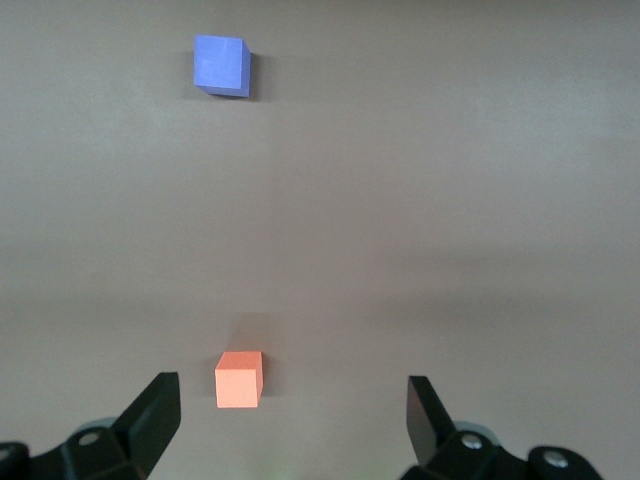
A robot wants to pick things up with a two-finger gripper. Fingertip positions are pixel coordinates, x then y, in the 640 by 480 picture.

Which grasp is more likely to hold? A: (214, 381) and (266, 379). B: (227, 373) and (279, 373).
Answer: A

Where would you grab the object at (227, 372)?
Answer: [[212, 379], [269, 377]]

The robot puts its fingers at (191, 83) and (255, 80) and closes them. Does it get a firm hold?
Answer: Yes

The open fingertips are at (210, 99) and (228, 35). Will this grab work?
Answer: Yes

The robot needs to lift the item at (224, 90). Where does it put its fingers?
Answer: [[192, 60], [256, 80]]

